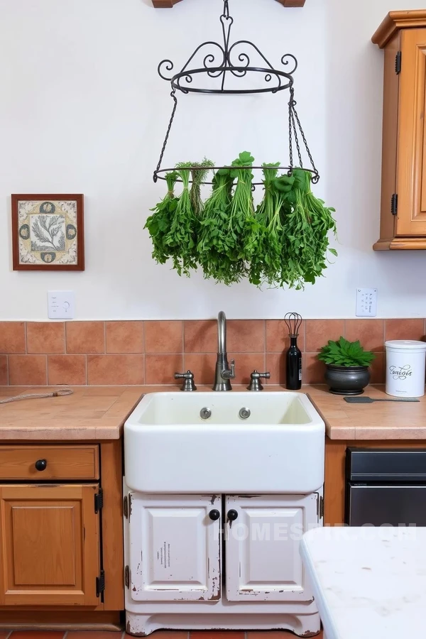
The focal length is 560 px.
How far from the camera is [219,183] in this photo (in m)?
1.86

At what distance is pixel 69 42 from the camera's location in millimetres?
2307

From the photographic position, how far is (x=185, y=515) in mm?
1835

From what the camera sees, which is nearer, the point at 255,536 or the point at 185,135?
the point at 255,536

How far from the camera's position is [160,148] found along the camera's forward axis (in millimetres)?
2326

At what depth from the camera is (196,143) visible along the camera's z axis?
2326 millimetres

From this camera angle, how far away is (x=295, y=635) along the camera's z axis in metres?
1.91

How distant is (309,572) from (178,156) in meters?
1.82

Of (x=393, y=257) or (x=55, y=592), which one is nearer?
(x=55, y=592)

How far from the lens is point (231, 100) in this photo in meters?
2.30

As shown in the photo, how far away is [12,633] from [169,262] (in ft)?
4.95

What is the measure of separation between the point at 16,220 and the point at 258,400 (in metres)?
1.26

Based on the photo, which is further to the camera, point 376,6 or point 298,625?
point 376,6

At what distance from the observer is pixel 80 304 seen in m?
2.39

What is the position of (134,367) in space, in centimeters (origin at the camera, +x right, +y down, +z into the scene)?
(-34, 21, 239)

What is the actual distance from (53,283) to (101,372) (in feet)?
1.42

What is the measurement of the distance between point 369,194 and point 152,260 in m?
0.96

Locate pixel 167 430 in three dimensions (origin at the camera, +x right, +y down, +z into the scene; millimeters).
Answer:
(-147, 356, 1778)

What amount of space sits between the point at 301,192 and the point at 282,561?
1214 mm

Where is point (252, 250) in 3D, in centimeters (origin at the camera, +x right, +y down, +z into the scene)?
(12, -22, 175)

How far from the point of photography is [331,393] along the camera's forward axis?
7.30 feet
